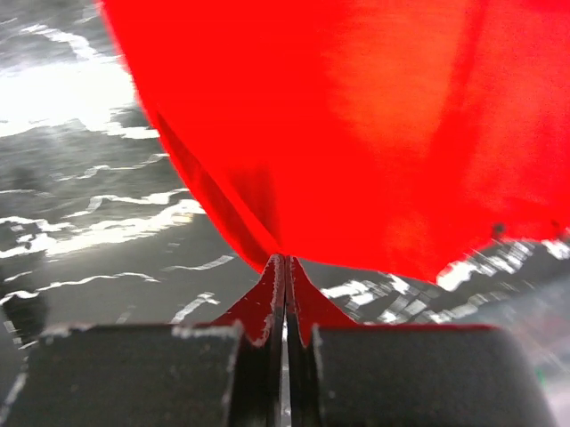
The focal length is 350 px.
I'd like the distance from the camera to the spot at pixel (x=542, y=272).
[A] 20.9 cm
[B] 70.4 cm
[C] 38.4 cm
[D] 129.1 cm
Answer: C
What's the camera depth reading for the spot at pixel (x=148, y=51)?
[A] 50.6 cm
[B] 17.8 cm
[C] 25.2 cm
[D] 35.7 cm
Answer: B
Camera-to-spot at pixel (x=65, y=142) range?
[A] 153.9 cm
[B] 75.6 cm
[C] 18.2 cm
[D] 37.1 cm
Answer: C
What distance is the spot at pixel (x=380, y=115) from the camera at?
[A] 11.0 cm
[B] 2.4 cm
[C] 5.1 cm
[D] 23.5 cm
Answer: D
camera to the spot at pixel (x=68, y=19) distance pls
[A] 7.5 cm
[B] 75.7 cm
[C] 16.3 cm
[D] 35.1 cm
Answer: C
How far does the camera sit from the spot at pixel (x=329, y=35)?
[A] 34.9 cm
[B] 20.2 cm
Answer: B
